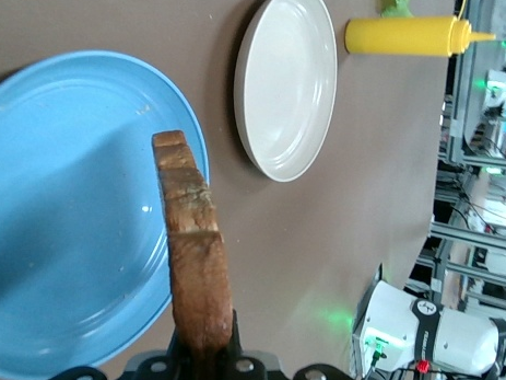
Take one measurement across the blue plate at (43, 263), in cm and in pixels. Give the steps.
Physical span: about 19.0 cm
Opposite edges: (7, 379), (106, 52)
Span in pixels = sqrt((106 - 7)^2 + (379 - 52)^2) = 342 px
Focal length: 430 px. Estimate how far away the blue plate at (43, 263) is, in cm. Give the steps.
Distance = focal length * physical span / span in pixels = 430 * 19.0 / 342 = 23.9 cm
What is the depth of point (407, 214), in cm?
118.3
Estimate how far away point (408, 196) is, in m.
1.161
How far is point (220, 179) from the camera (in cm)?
40.9
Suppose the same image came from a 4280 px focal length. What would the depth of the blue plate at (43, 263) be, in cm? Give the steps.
Distance = focal length * physical span / span in pixels = 4280 * 19.0 / 342 = 237.8 cm
